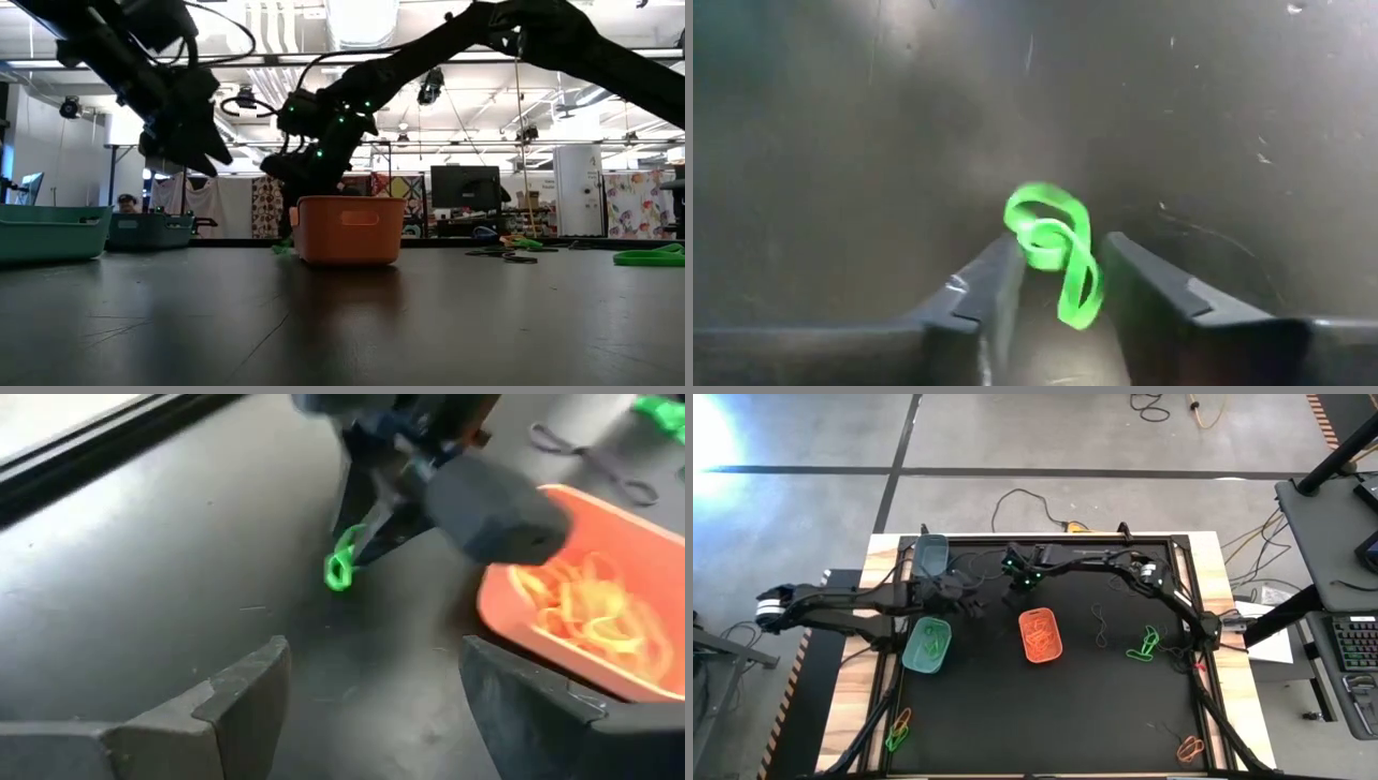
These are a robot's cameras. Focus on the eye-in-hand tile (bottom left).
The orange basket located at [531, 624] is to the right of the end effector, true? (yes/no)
Yes
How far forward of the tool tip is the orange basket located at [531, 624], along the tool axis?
Around 9.0 cm to go.
